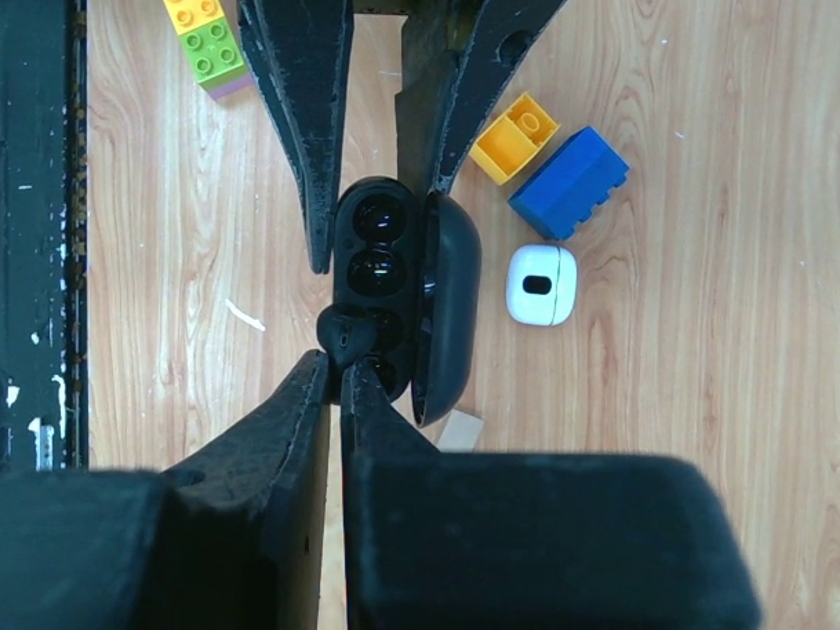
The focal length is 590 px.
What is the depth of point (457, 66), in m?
0.135
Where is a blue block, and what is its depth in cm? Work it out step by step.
Position in the image: (555, 201)
Edges: (532, 225), (609, 148)
Size in the image = √((609 − 532)² + (225 − 148)²) = 109 px
Actual size ≈ 6.8 cm
Distance = focal length × actual size ÷ size in the image = 590 × 6.8 ÷ 109 = 36.8 cm
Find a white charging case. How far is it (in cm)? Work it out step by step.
Position in the image: (544, 265)
Edges: (538, 324), (545, 244)
Size in the image = √((545 − 538)² + (324 − 244)²) = 80 px
Actual size ≈ 5.3 cm
Distance = focal length × actual size ÷ size in the image = 590 × 5.3 ÷ 80 = 39.1 cm
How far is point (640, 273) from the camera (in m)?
0.412
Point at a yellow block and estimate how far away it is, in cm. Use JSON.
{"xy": [511, 141], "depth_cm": 36.3}
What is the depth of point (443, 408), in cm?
16.3
